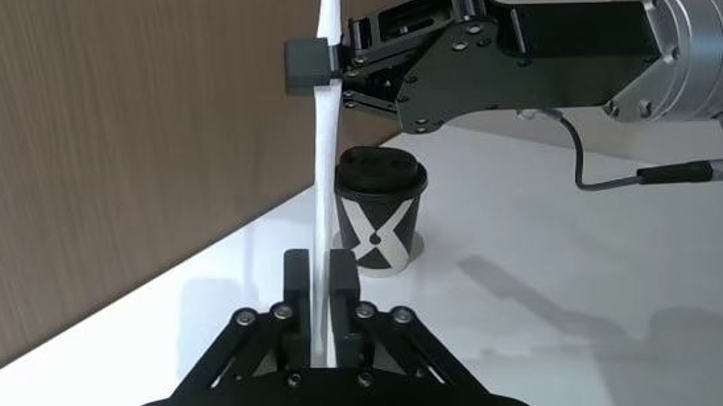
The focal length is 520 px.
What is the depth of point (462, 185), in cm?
67.2
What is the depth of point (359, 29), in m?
0.192
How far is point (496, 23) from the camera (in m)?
0.175
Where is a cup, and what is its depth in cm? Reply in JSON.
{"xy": [381, 219], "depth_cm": 45.8}
